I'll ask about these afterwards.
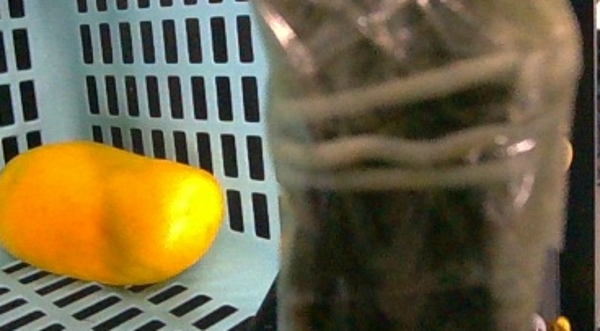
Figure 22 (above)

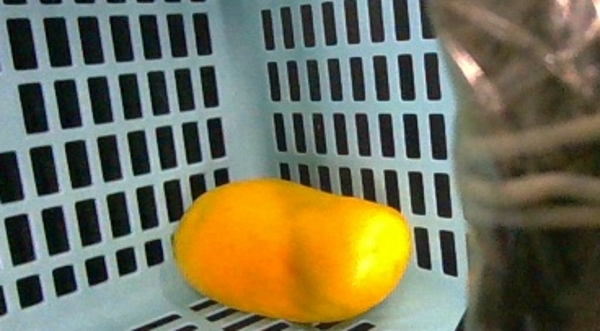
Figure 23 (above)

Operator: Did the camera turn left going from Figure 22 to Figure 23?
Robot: yes
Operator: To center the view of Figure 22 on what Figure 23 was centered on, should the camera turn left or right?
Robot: left
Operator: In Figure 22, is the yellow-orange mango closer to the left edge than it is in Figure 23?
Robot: yes
